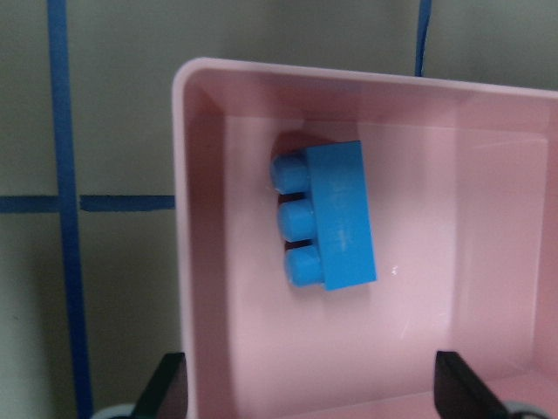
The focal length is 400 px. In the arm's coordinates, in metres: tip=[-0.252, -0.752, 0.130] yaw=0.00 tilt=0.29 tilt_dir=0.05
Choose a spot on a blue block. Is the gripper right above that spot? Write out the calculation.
Blue block: pixel (330, 216)
Where the gripper would land: (248, 277)
Gap right in the picture ≈ 0.048 m
Gap up in the picture ≈ 0.044 m
Picture right, in the arm's axes = (cos(yaw), sin(yaw)) = (cos(0.00), sin(0.00)) = (1.000, 0.000)
Picture up, in the arm's axes = (-sin(yaw), cos(yaw)) = (0.000, 1.000)
Move = gap right × picture right + gap up × picture up = 0.048 × (1.000, 0.000) + 0.044 × (0.000, 1.000) = (0.048, 0.044) m
Target = tip + move = (-0.252, -0.752) + (0.048, 0.044) = (-0.204, -0.708) m
Length of the move = √(0.048² + 0.044²) = 0.065 m
Lined up (within 0.02 m)? 0.065 ≥ 0.02, so no
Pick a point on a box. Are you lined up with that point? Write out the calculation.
Box: pixel (462, 154)
Where the gripper would land: (248, 277)
Gap right in the picture ≈ 0.175 m
Gap up in the picture ≈ 0.083 m
Picture right, in the arm's axes = (cos(yaw), sin(yaw)) = (cos(0.00), sin(0.00)) = (1.000, 0.000)
Picture up, in the arm's axes = (-sin(yaw), cos(yaw)) = (0.000, 1.000)
Move = gap right × picture right + gap up × picture up = 0.175 × (1.000, 0.000) + 0.083 × (0.000, 1.000) = (0.175, 0.083) m
Target = tip + move = (-0.252, -0.752) + (0.175, 0.083) = (-0.077, -0.669) m
Length of the move = √(0.175² + 0.083²) = 0.194 m
Lined up (within 0.02 m)? 0.194 ≥ 0.02, so no
